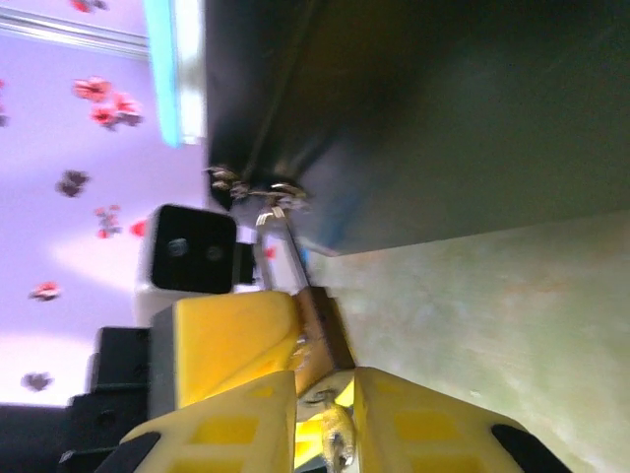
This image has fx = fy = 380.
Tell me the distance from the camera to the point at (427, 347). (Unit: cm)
21.7 cm
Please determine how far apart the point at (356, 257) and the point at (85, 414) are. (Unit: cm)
23.6 cm
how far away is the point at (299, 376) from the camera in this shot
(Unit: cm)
9.7 cm
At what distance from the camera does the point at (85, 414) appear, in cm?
13.3 cm
